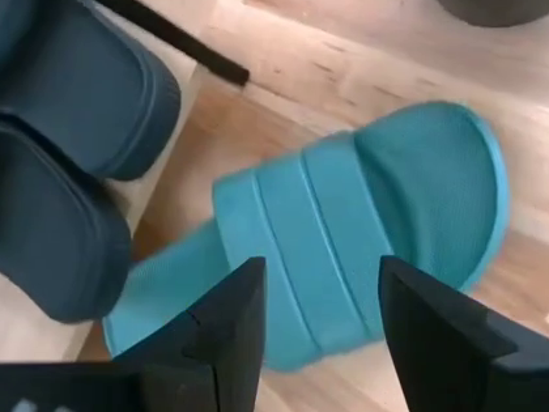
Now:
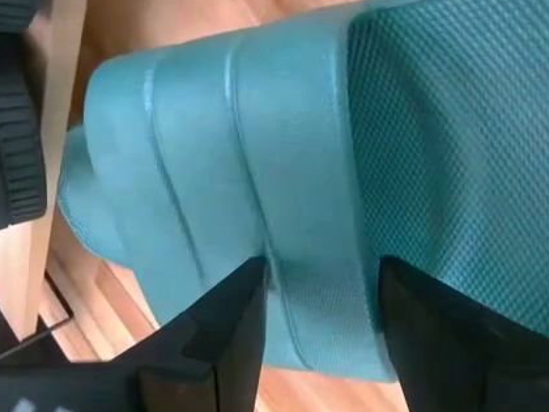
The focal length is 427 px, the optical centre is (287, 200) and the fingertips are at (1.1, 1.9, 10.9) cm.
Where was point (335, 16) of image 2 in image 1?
[344, 135]
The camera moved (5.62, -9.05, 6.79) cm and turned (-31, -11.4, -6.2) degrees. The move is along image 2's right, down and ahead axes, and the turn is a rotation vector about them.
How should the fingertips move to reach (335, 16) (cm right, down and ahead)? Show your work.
Same point in image 1: (344, 135)
Lens distortion: small
With the camera's turn undone = (344, 135) rotated by (31, 11.4, 6.2) degrees = (492, -152)
Shift in y = -152 - 16 = -168 px
Pixels from centre = -152 - 200 = -352 px
Depth = (focal length * move down - pixels from centre * move ahead) / shift = (427 * (-9.05) - (-352) * 6.79) / (-168) = (-3864.35 - (-2390.08)) / (-168) = -1474.27 / (-168) = 8.8 cm
Right of the camera = (x - centre x) * depth / focal length = (335 - 287) * 8.8 / 427 = 1.0 cm
Down from the camera = (y - centre y) * depth / focal length = (16 - 200) * 8.8 / 427 = -3.8 cm
Offset = (right, down, depth) - fingertips = (1.0, -3.8, 8.8) - (1.1, 1.9, 10.9) = (-0.1, -5.7, -2.1) cm
If I closed now, would that point be between the fingertips? no
